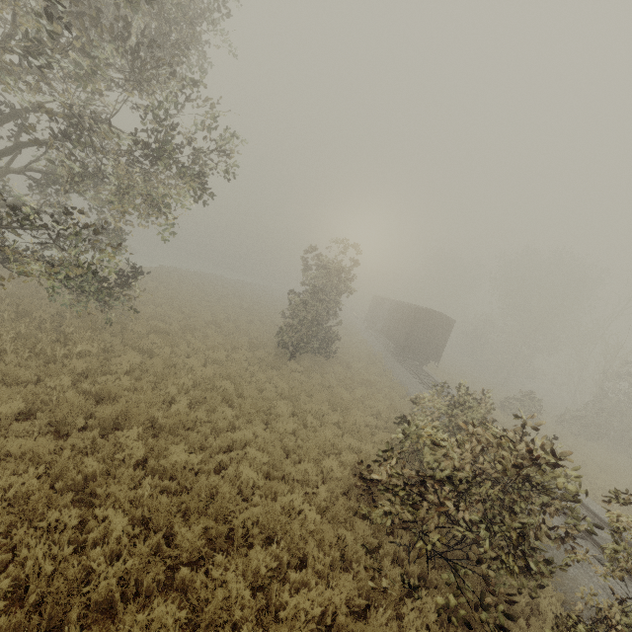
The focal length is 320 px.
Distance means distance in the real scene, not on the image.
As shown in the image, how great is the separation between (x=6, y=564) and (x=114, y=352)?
7893mm

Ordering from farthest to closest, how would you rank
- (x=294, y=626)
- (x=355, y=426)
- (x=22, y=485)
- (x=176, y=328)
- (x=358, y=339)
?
(x=358, y=339) → (x=176, y=328) → (x=355, y=426) → (x=22, y=485) → (x=294, y=626)

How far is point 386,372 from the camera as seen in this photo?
856 inches

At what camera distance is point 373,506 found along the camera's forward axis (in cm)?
729

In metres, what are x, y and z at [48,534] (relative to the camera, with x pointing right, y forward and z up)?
(-3.97, 4.70, -3.25)

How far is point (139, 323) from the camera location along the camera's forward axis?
14062 millimetres

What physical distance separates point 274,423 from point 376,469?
337 centimetres

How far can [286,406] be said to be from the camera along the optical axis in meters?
11.3

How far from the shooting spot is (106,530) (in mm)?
4941

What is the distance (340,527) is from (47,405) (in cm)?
742

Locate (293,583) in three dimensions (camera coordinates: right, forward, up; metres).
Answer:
(-0.37, 5.26, -4.44)

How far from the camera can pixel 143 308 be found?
1753 centimetres

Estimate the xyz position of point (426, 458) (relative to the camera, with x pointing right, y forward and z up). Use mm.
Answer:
(2364, 6785, -3064)

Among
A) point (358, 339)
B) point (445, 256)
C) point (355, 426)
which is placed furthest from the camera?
point (445, 256)

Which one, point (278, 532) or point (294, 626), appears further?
point (278, 532)

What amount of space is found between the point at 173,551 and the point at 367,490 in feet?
13.5

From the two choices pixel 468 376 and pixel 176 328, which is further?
pixel 468 376

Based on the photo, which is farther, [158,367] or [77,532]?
[158,367]

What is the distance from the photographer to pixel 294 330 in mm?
17094

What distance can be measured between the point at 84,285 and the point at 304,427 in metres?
8.56
